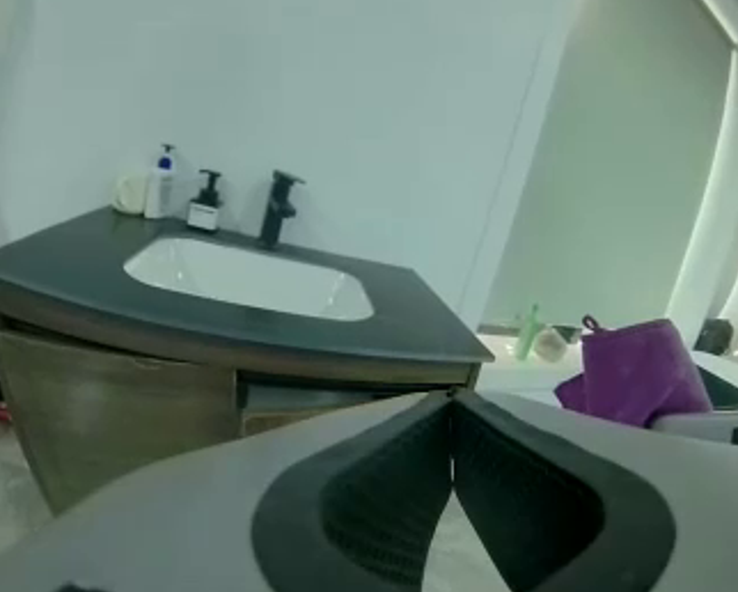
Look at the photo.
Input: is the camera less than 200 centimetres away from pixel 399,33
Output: Yes.
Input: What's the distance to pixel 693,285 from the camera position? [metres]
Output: Approximately 1.757 metres.
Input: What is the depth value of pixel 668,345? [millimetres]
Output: Approximately 165 millimetres.
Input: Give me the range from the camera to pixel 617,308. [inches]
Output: Approximately 63.5 inches.
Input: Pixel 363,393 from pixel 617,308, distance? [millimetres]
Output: Approximately 1691 millimetres.
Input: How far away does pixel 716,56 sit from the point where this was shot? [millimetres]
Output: Approximately 1103 millimetres.
